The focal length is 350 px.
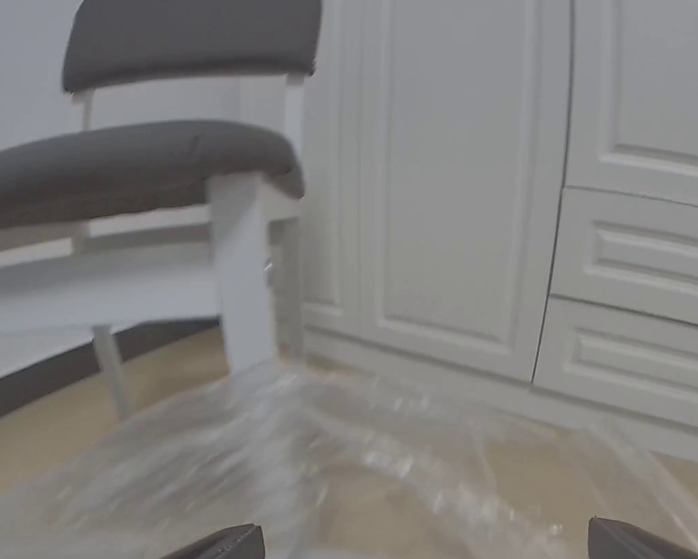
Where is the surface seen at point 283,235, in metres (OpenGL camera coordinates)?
(-0.095, 0.064, -0.532)

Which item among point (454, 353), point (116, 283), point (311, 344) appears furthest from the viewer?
point (311, 344)

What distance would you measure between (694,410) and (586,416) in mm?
203

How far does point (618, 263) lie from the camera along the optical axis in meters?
0.462

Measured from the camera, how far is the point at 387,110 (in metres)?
0.678

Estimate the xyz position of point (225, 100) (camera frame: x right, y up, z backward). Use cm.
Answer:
(-34.2, 48.7, -93.7)

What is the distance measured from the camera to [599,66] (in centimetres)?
43.4

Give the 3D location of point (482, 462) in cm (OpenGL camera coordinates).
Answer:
(21.4, -29.8, -50.3)

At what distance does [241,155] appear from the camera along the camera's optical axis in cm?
15.9

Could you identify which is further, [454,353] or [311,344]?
[311,344]

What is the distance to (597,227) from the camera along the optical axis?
0.476 metres

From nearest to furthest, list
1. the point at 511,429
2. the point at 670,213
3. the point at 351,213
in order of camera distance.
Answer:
the point at 670,213 < the point at 511,429 < the point at 351,213

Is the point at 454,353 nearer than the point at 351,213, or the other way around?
the point at 454,353

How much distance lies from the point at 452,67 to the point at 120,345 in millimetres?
1032

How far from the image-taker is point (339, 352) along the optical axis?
2.949 feet

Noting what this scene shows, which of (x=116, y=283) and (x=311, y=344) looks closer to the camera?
(x=116, y=283)

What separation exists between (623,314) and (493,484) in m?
0.351

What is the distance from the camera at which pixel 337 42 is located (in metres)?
0.719

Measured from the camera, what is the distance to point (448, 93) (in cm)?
59.7

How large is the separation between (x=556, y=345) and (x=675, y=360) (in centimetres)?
21.0

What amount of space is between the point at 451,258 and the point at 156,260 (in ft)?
1.812

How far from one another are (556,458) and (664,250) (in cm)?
39.3

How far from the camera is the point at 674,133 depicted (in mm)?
382
